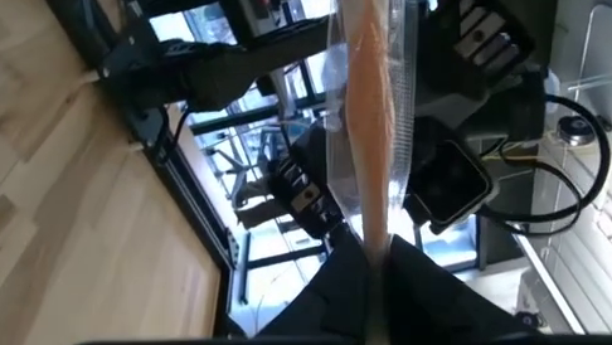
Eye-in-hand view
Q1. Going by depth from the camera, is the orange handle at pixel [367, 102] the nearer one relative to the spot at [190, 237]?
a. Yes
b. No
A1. a

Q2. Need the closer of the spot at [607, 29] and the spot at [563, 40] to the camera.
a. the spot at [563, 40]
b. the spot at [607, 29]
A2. b

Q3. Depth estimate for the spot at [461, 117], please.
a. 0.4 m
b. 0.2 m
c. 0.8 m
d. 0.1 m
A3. b

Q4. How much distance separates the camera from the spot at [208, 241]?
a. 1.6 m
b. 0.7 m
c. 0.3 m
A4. b

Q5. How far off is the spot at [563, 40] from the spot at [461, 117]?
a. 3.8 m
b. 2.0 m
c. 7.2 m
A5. a

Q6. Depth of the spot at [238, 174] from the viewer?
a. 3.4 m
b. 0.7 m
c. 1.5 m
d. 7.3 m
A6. a

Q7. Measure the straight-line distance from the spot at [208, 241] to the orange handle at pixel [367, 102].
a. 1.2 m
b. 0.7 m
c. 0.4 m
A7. b

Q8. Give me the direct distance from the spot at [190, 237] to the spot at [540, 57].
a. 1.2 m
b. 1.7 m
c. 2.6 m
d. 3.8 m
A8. d

